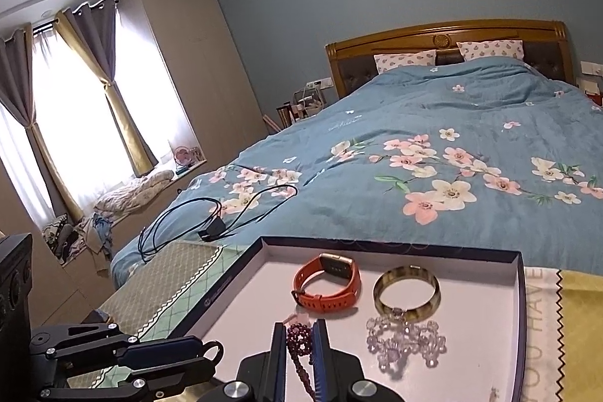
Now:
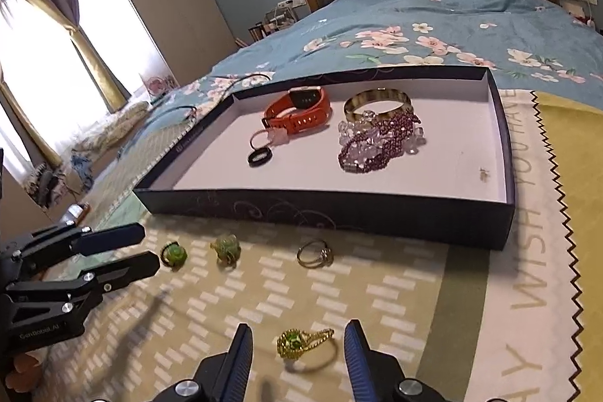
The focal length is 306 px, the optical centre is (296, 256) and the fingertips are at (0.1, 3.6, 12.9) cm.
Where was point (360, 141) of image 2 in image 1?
[386, 339]
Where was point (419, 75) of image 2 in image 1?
[451, 255]
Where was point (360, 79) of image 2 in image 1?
[391, 251]
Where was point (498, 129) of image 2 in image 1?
[517, 333]
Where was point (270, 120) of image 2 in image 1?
[299, 296]
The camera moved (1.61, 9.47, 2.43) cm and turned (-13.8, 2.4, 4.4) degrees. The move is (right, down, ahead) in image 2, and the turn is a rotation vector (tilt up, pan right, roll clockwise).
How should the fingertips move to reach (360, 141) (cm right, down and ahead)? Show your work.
Same point in image 1: (386, 339)
Lens distortion: too large to triangulate
Estimated depth ~ 20.6 cm
Right of the camera ~ 4.6 cm
Down from the camera ~ -8.3 cm
From the fingertips = (right, down, depth) - fingertips = (4.6, -8.3, 20.6) - (0.1, 3.6, 12.9) = (4.5, -11.9, 7.7) cm
Between the fingers? no
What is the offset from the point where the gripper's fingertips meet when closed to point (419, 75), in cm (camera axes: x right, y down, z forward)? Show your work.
Same point in image 1: (451, 255)
Lens distortion: too large to triangulate
Estimated depth ~ 23.1 cm
Right of the camera ~ 11.5 cm
Down from the camera ~ -16.9 cm
From the fingertips = (right, down, depth) - fingertips = (11.5, -16.9, 23.1) - (0.1, 3.6, 12.9) = (11.4, -20.5, 10.2) cm
Between the fingers? no
